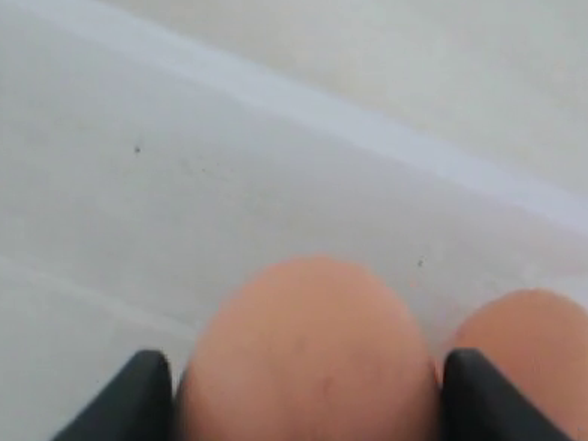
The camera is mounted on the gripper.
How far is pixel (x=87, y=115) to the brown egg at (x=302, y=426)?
111 millimetres

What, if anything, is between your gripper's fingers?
A rounded, orange-brown object that looks like an egg is between the two dark fingers.

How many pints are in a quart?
There are two pints in a quart.

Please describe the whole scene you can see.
Two smooth, orange-brown, egg-like objects are at the bottom of the view, one between the dark gripper fingers and the other partly cut off at the right. Behind them is a pale grey-white surface with lighter diagonal bands and a few small dark specks.

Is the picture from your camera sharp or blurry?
Quite blurry and soft.

